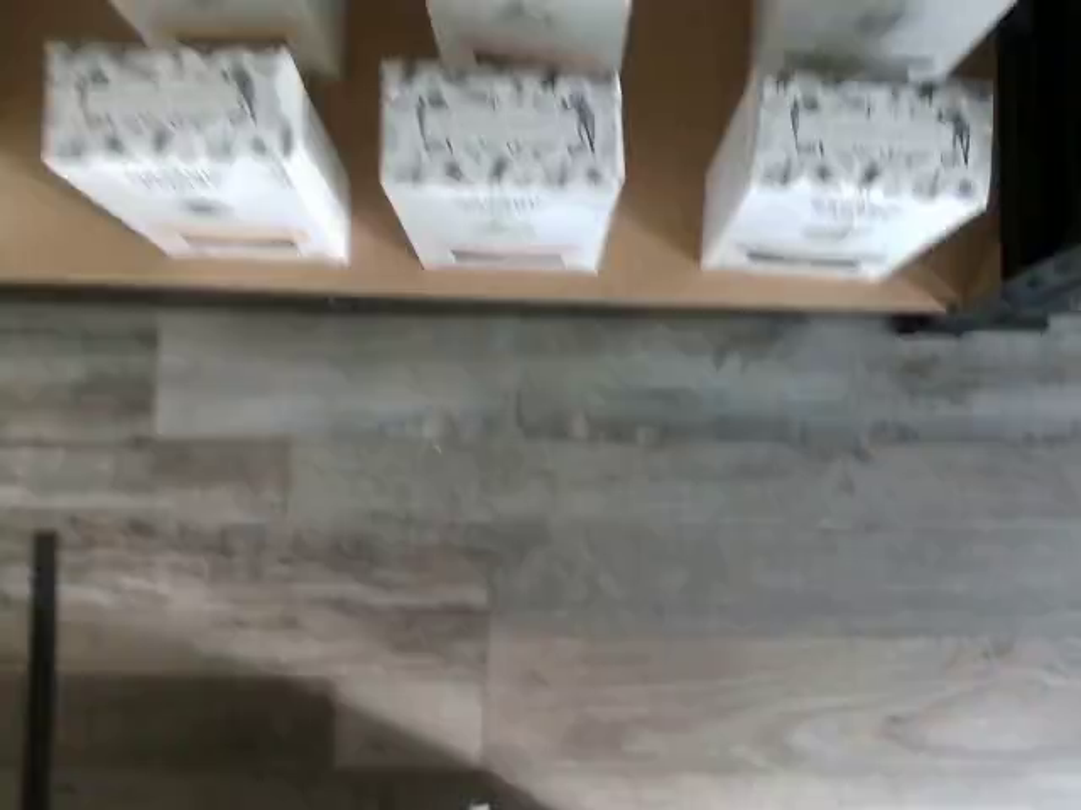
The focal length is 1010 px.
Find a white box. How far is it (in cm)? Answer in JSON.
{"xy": [200, 147], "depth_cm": 50.8}
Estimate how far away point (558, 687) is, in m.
0.730
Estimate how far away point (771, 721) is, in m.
0.732
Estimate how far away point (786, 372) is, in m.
0.761
